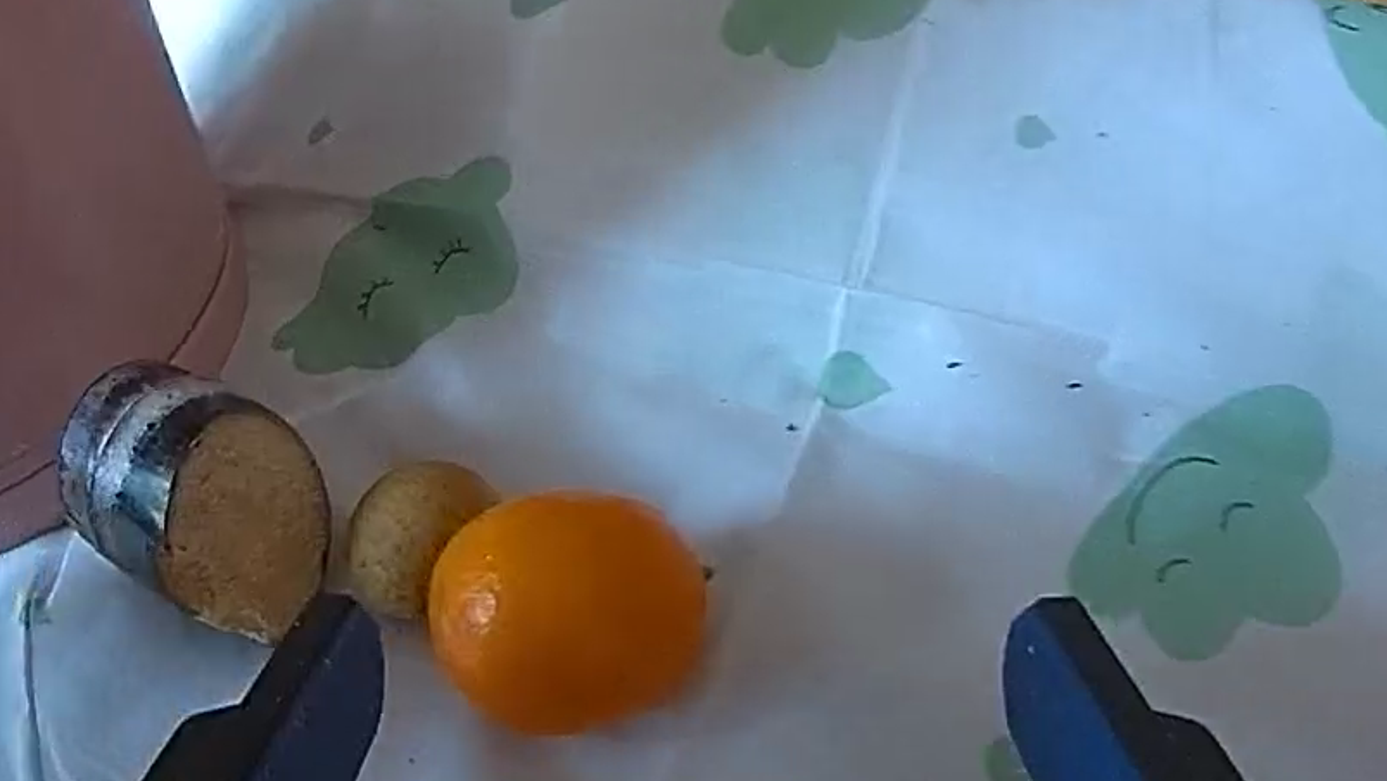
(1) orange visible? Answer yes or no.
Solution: Yes
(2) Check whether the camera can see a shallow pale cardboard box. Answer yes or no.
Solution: No
